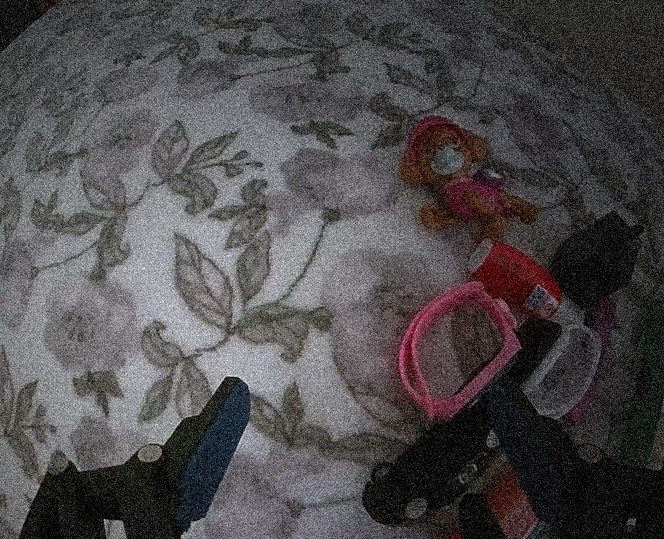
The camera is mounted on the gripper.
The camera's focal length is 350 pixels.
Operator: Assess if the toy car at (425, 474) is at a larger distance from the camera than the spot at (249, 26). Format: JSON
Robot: {"answer": false}
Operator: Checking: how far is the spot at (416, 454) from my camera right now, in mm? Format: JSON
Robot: {"answer_mm": 126}
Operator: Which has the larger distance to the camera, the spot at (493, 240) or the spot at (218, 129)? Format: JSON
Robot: {"answer": "spot at (218, 129)"}
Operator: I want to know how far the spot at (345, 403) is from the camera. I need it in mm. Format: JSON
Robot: {"answer_mm": 153}
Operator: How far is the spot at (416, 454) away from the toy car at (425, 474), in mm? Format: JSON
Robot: {"answer_mm": 10}
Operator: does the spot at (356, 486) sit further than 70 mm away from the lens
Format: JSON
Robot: {"answer": true}
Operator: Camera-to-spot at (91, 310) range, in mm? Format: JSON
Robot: {"answer_mm": 161}
